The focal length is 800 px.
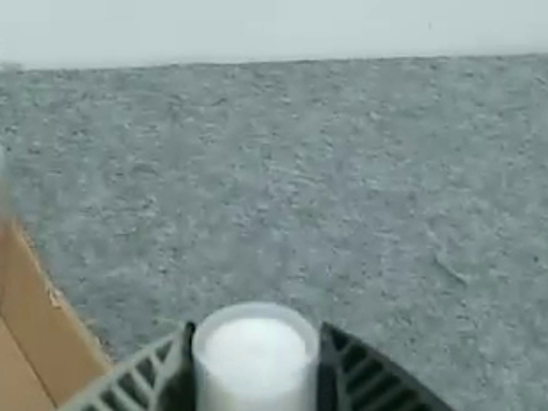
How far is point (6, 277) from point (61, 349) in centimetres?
4.4

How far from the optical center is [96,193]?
1.365 feet

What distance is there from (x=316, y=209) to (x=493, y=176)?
0.147m

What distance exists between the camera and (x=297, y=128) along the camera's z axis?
0.509 m

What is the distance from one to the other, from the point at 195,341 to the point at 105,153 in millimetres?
334

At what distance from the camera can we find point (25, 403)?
0.316m

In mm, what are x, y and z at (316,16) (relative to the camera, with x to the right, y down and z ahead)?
(32, -141, 598)

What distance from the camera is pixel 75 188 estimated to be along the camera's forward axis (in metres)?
0.416

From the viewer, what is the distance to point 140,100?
19.15 inches

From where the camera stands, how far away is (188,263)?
0.398 metres

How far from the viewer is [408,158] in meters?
0.519

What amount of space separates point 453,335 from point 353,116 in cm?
18.5

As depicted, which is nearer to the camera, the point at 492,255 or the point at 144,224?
the point at 144,224

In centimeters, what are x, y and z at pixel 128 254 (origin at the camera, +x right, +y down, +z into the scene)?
(-7.1, 2.4, 39.1)

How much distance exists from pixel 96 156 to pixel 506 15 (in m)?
0.437

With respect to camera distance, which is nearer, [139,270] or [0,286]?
[0,286]

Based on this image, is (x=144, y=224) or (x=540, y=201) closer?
(x=144, y=224)

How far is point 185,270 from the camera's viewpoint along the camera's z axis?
0.393 metres

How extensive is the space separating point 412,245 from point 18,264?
22.9 cm

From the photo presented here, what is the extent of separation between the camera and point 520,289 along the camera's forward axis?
453 mm

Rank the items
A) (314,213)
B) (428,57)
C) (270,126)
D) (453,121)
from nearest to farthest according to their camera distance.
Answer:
1. (314,213)
2. (270,126)
3. (453,121)
4. (428,57)

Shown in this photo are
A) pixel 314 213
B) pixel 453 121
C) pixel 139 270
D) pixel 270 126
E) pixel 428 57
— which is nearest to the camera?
pixel 139 270

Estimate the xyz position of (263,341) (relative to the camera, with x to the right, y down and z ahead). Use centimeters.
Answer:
(-0.2, 2.0, 11.6)
